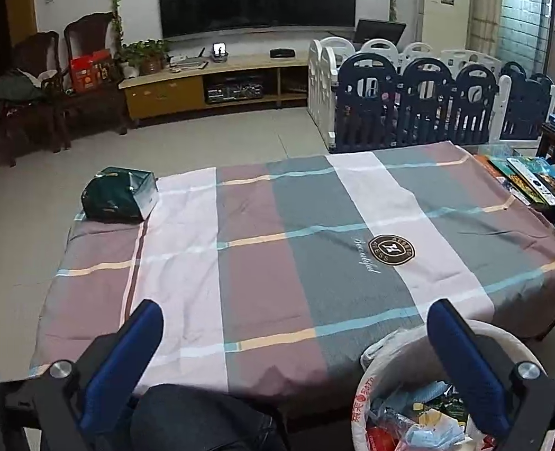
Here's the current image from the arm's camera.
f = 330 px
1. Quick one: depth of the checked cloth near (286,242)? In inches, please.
The checked cloth near (286,242) sits about 22.3 in away.
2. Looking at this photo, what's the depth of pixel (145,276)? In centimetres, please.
Depth: 51.0 cm.
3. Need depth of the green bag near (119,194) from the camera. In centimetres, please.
Depth: 60.4 cm.
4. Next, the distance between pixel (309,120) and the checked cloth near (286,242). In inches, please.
It comes to 76.0 in.
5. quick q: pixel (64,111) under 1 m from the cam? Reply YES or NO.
NO.
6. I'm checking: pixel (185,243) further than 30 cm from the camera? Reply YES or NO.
YES.
